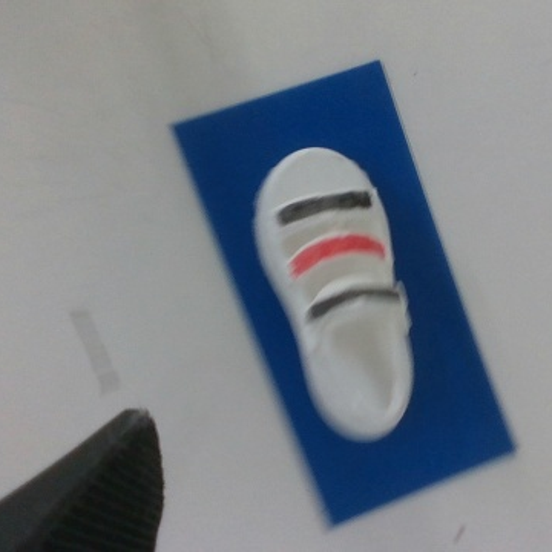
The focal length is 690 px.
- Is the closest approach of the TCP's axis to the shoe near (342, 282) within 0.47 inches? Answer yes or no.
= No.
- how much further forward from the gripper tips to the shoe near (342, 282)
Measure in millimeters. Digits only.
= 157
